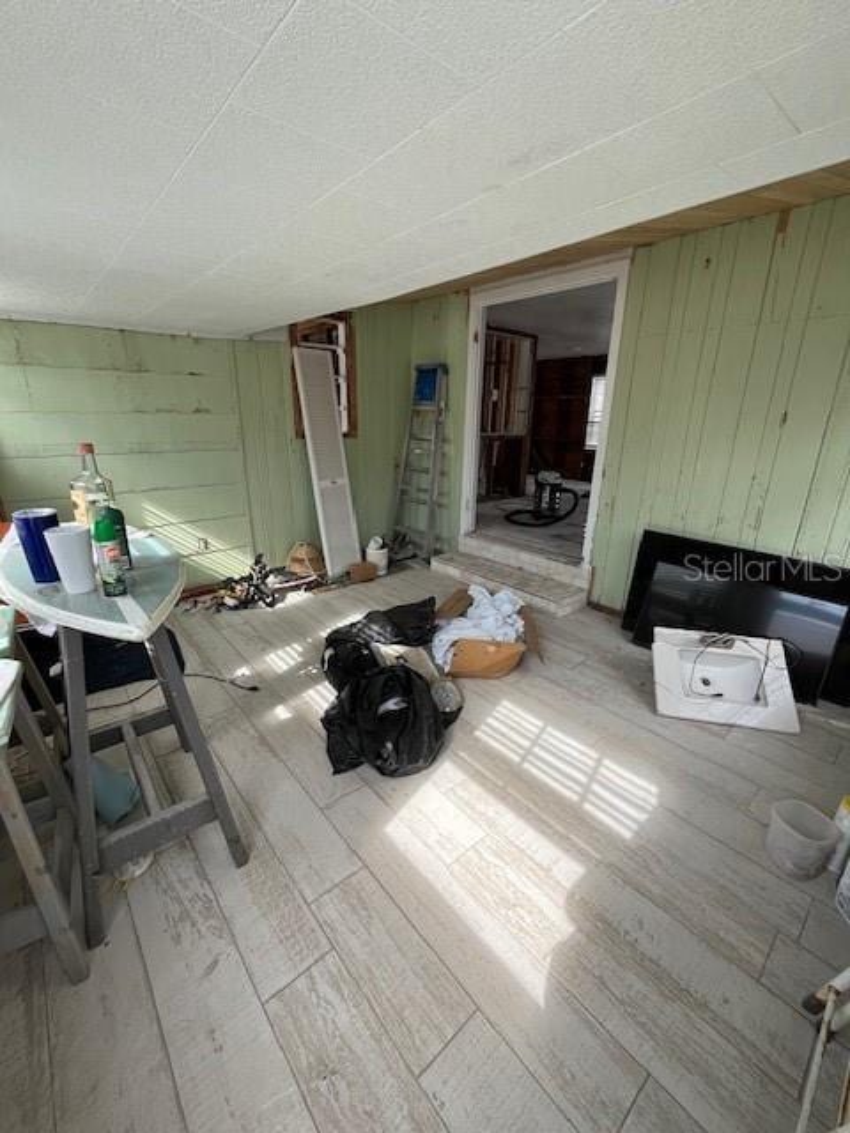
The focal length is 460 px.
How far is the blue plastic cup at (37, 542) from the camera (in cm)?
122.2
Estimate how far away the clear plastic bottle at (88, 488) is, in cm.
152.7
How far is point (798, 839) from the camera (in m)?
1.527
